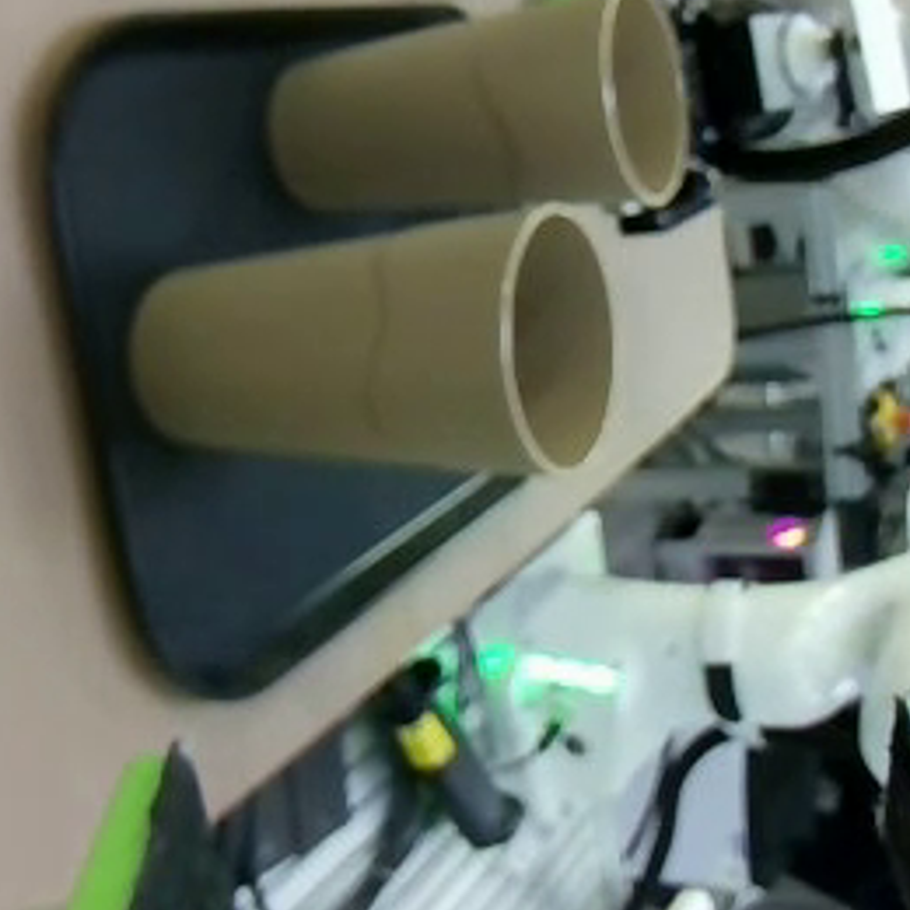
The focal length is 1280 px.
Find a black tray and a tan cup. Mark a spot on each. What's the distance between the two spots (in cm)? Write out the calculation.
Black tray: at (253, 554), depth ≈ 50.5 cm
Tan cup: at (432, 344), depth ≈ 37.3 cm
Offset in the image plane ≈ 11.9 cm
Depth offset = 50.5 − 37.3 = 13.2 cm
Distance = √(offset in the image plane² + depth offset²) = √(11.9² + 13.2²) = 17.8 cm
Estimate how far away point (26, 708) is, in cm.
39.6
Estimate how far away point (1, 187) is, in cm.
40.5
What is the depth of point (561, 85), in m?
0.45
